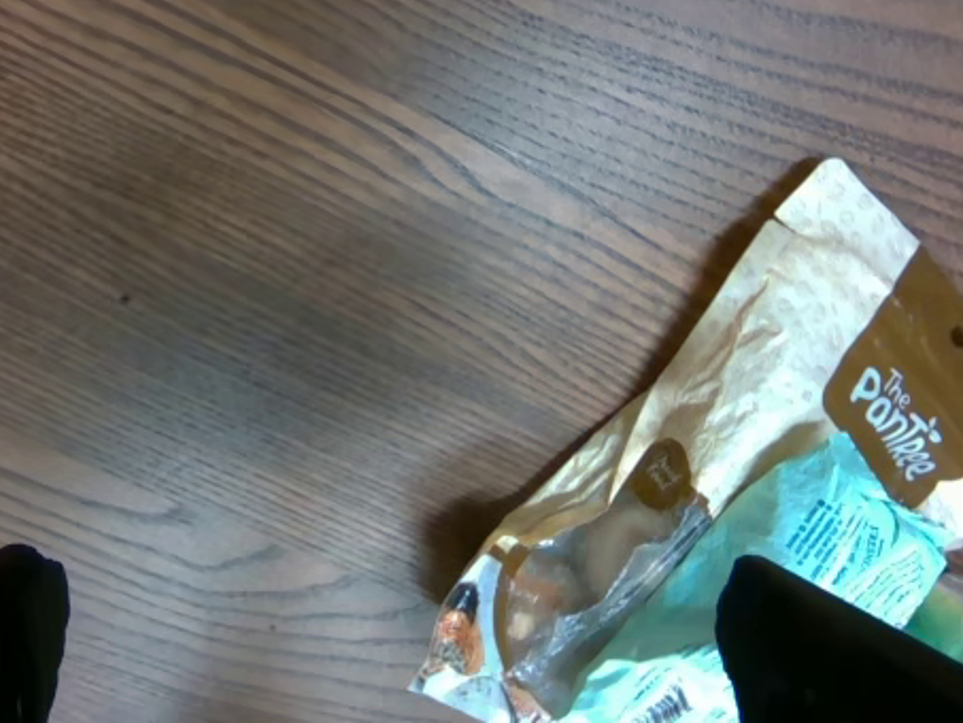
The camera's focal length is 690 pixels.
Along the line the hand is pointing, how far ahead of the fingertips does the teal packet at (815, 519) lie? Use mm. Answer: 85
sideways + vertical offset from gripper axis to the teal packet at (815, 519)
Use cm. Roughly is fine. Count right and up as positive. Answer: [13, -6]
